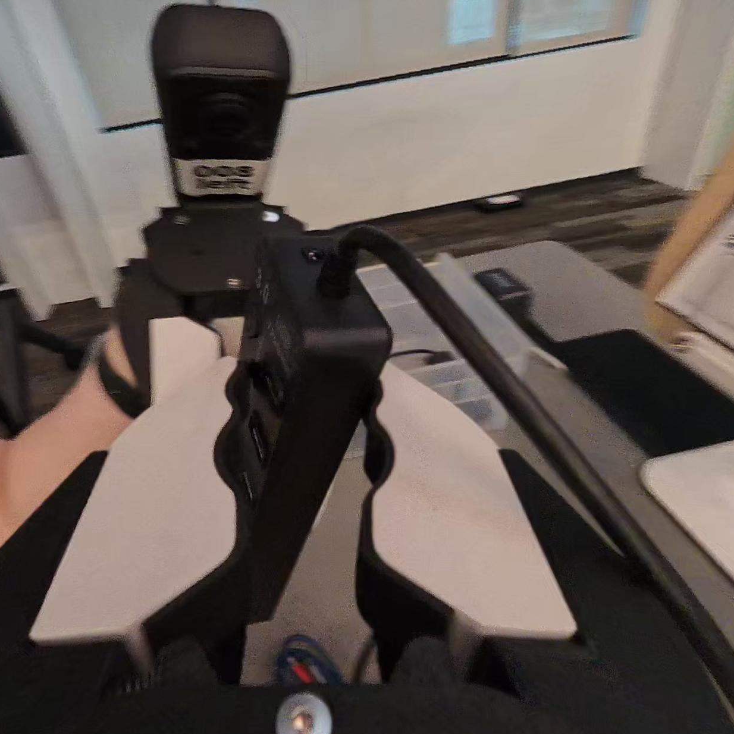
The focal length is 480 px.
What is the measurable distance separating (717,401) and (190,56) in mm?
539

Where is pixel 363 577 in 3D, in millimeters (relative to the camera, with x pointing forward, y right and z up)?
(73, -1, -33)

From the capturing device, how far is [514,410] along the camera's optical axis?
0.267ft

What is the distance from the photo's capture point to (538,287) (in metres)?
0.71

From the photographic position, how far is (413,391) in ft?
0.37

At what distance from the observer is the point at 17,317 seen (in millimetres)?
1438

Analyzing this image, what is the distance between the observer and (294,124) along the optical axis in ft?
8.61

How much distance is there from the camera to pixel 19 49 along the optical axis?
6.744 ft

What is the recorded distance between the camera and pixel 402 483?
86 millimetres

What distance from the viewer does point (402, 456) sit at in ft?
0.30

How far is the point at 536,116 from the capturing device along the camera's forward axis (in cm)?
298.2

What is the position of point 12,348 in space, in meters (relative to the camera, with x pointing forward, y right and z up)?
(1.368, -1.107, 0.053)

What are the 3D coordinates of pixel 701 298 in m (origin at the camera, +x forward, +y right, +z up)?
(0.348, 0.216, 0.043)
